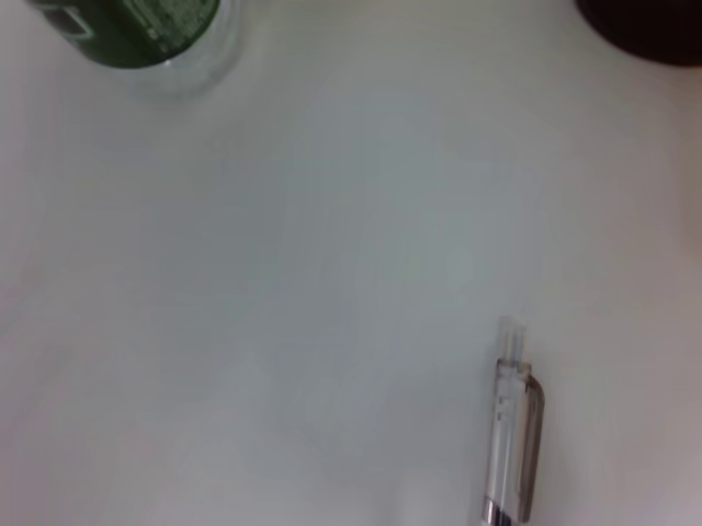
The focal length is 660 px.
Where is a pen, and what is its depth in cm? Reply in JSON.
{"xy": [518, 395], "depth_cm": 20.7}
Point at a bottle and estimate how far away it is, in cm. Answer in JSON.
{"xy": [165, 46], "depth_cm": 21.3}
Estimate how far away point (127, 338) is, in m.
0.23
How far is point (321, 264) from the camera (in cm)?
23.1
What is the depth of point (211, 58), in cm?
25.1
